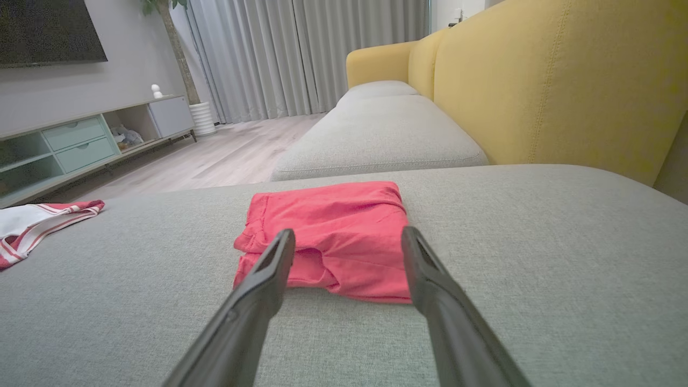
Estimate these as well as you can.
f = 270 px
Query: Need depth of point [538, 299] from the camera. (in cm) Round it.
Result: 20 cm from the camera.
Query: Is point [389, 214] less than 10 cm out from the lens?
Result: no
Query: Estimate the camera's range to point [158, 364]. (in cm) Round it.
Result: Looks like 19 cm.
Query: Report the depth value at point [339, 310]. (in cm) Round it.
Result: It's 21 cm away.
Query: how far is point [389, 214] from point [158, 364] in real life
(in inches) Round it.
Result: Best guess: 9 in.
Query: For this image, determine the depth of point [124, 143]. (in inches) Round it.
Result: I'd say 88 in.
